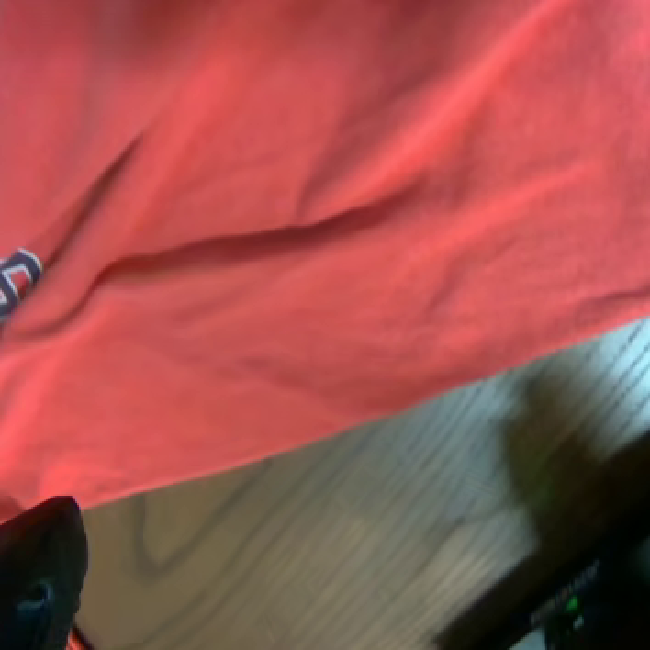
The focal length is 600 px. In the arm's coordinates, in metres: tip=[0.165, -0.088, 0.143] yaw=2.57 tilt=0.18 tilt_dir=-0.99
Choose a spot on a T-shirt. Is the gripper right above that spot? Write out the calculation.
T-shirt: pixel (197, 223)
Where the gripper would land: (440, 278)
Error right in the image ≈ -0.103 m
Error up in the image ≈ 0.017 m
Image right, in the arm's axes = (cos(yaw), sin(yaw)) = (cos(2.57), sin(2.57)) = (-0.841, 0.541)
Image up, in the arm's axes = (-sin(yaw), cos(yaw)) = (-0.541, -0.841)
Move = error right × image right + error up × image up = -0.103 × (-0.841, 0.541) + 0.017 × (-0.541, -0.841) = (0.077, -0.070) m
Target = tip + move = (0.165, -0.088) + (0.077, -0.070) = (0.242, -0.158) m
Distance to move = √(0.077² + (-0.070)²) = 0.104 m
Lined up (within 0.02 m)? 0.104 ≥ 0.02, so no
